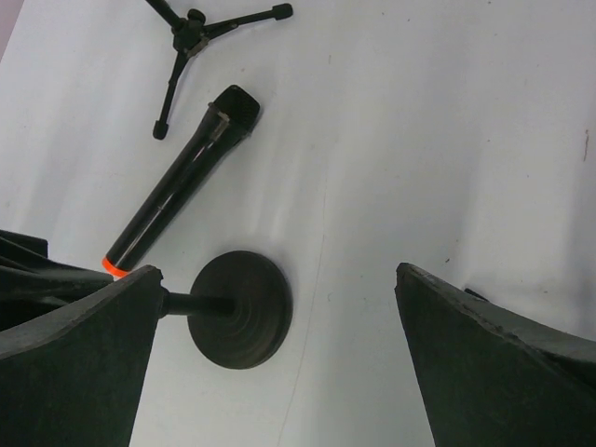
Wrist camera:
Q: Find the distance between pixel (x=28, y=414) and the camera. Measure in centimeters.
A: ~6.8 cm
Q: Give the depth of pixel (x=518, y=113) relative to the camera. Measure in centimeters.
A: ~33.2 cm
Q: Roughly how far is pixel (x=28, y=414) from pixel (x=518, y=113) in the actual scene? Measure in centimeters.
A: ~36.9 cm
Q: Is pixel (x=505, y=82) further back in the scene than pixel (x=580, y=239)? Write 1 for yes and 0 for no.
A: 1
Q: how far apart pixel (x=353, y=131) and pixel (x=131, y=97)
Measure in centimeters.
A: ~31.3 cm
